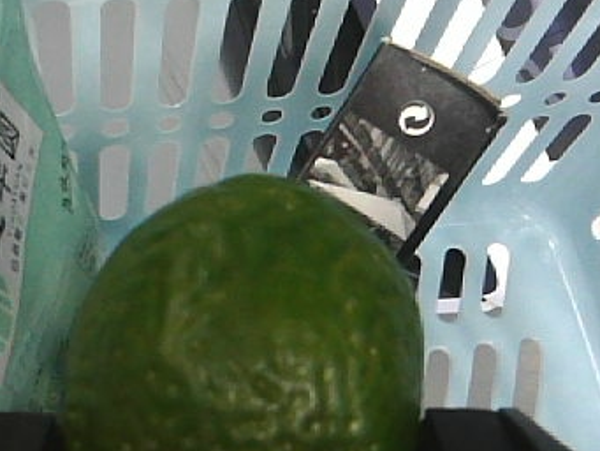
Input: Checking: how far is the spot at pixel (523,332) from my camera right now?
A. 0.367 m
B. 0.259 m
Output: A.
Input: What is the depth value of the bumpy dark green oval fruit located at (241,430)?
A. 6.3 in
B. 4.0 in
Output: B.
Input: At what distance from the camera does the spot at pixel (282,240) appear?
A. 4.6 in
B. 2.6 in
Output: A.
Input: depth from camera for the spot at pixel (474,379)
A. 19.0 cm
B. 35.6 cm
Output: B.
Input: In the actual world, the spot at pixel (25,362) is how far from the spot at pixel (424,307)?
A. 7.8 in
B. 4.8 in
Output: A.
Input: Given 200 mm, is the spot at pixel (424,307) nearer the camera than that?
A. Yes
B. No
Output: B.
